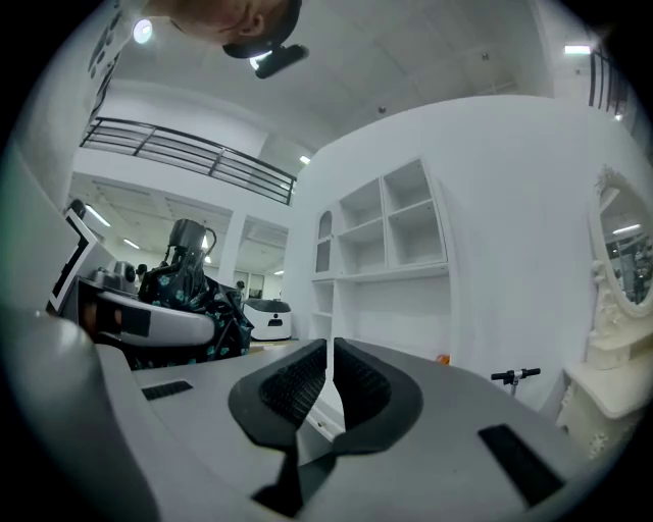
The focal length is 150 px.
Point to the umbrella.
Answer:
(192, 288)

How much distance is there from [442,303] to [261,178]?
3.751 meters

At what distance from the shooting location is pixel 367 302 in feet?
4.010

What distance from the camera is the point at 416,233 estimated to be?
1.005 metres

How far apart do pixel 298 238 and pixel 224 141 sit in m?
3.017

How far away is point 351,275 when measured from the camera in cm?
108.1

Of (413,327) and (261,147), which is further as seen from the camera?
(261,147)

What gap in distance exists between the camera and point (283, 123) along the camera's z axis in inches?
118.87

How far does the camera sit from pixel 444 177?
88.2 centimetres

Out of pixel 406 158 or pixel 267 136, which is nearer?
pixel 406 158

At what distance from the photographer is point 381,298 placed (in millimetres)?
1140

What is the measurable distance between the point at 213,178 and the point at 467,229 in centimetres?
384.2

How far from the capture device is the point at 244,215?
268.3cm

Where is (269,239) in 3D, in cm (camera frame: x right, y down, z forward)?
(-154.4, -57.9, 377.7)

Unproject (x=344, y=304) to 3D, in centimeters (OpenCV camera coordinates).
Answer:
(11.6, 34.2, 119.2)

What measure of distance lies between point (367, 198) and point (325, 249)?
589mm

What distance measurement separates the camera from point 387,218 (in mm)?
923

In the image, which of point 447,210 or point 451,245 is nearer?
point 451,245
